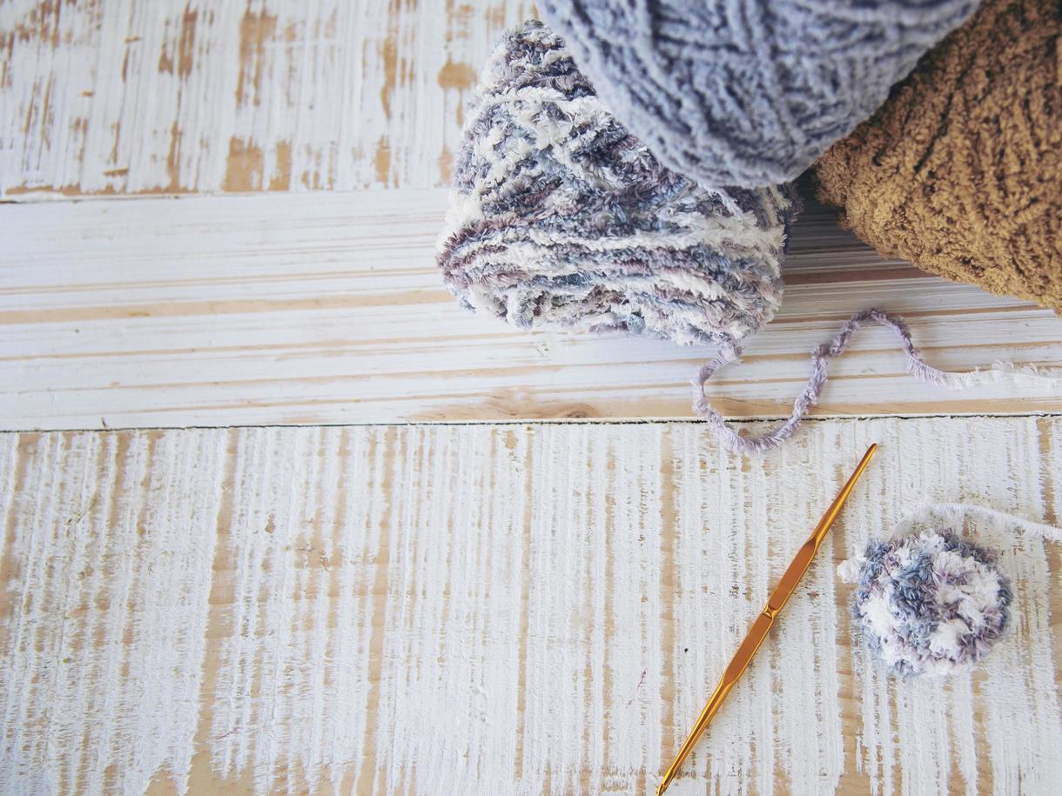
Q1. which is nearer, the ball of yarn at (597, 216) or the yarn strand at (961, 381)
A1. the ball of yarn

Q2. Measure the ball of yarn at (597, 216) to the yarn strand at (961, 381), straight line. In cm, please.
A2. 14.4cm

